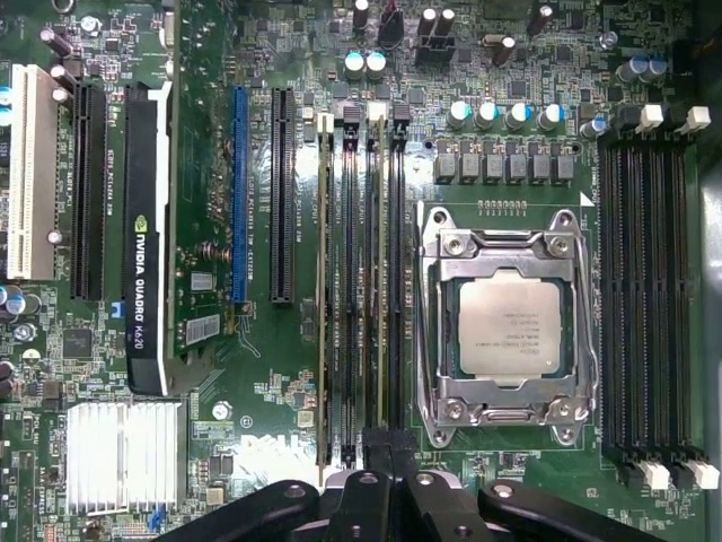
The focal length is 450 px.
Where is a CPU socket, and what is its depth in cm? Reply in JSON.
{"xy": [509, 326], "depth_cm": 18.8}
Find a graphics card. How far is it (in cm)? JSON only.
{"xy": [147, 226], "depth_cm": 12.2}
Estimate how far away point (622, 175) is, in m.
0.196
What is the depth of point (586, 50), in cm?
20.1
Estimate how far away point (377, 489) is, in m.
0.107
